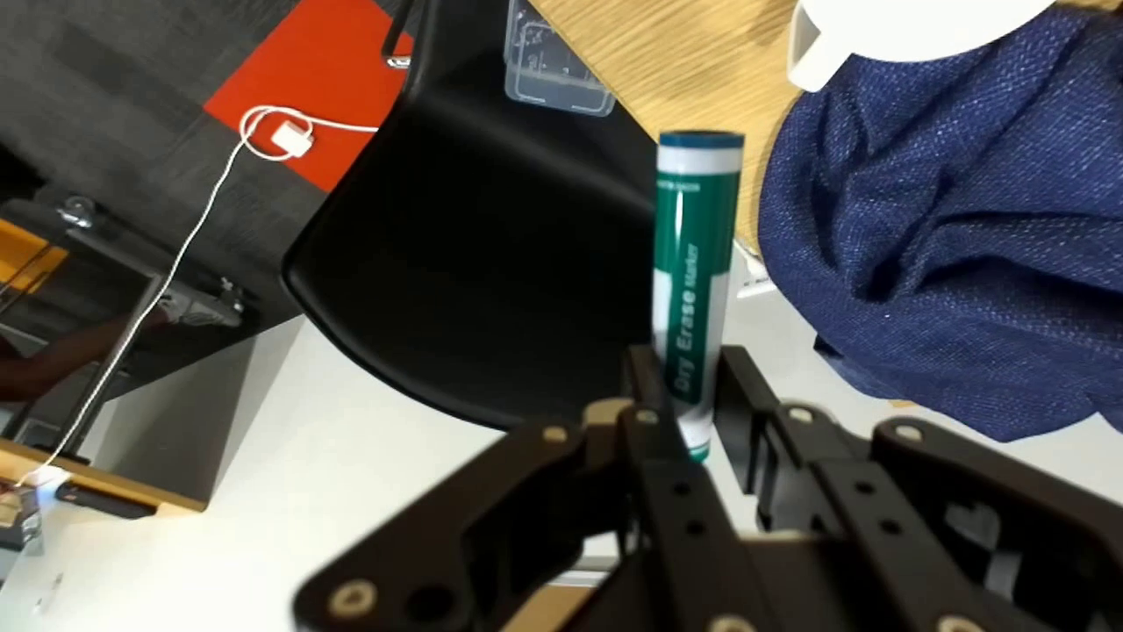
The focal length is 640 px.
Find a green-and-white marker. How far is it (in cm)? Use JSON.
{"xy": [699, 154], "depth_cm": 13.2}
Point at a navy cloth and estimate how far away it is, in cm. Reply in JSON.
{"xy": [941, 196], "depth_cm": 35.6}
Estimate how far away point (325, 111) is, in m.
1.387
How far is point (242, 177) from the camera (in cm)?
161.2
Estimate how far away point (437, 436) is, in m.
1.251
